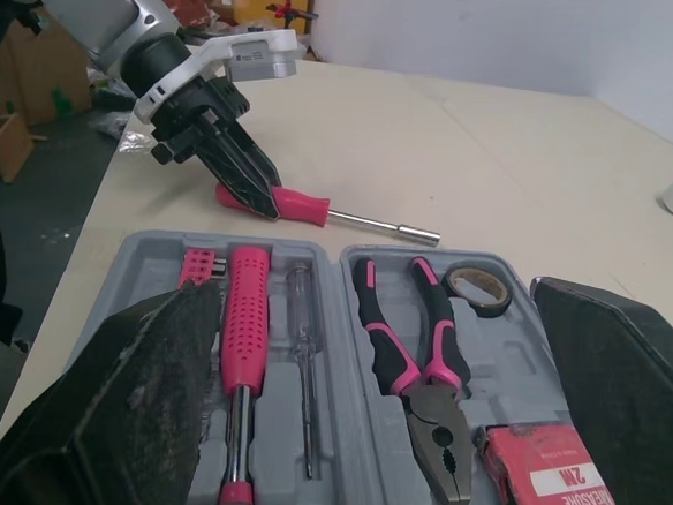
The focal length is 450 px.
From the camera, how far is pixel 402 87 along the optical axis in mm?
683

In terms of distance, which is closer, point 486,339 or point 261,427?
point 261,427

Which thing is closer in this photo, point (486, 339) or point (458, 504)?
point (458, 504)

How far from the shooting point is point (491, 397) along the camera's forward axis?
226 millimetres

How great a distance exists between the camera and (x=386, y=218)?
1.191 feet

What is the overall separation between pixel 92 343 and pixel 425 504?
15.6 centimetres

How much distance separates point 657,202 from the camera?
0.49 meters

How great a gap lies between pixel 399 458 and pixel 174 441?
14.0 cm

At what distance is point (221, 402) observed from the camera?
0.20m

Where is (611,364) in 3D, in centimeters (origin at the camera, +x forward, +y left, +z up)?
(7.0, -4.3, -1.8)

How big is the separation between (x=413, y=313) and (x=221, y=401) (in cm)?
12.0

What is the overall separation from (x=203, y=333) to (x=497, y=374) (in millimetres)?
193

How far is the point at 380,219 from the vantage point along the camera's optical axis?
0.36 metres

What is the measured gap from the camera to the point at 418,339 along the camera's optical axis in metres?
0.25

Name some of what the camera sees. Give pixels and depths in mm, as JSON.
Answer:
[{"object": "thin screwdriver", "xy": [304, 349], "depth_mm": 231}, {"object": "metal shaft", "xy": [385, 223], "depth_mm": 348}]

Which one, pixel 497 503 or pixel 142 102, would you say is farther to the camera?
pixel 142 102

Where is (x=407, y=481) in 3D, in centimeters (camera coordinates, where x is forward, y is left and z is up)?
(18.1, -2.9, -9.2)

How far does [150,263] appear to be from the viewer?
26.6cm
